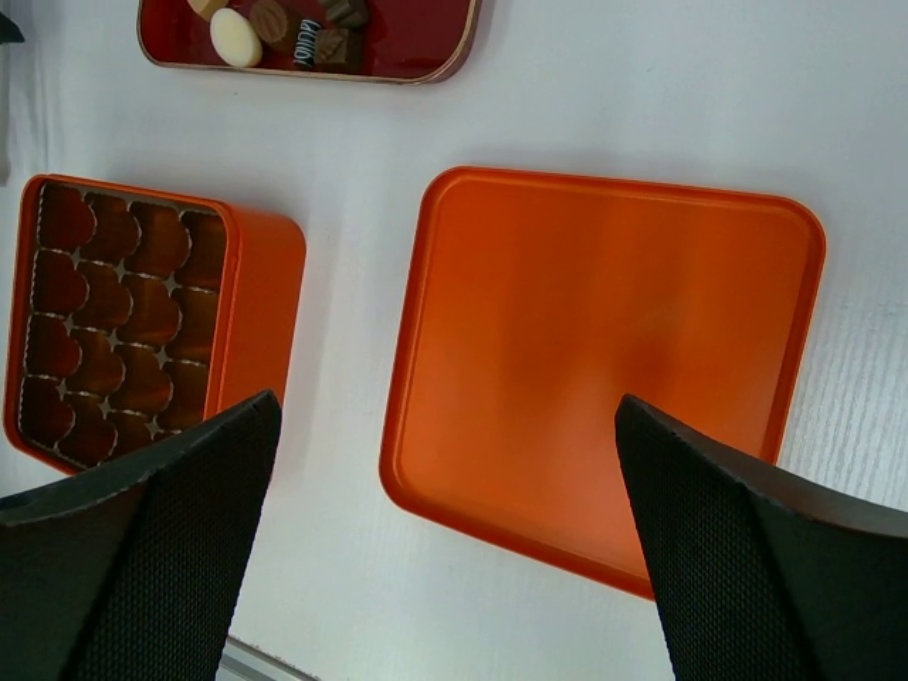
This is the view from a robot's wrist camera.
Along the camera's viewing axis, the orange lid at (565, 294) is 27.2 centimetres out.
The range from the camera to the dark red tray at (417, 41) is 29.6 centimetres.
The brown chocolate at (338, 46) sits 30.0 centimetres from the camera.
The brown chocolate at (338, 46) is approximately 2.6 centimetres in width.
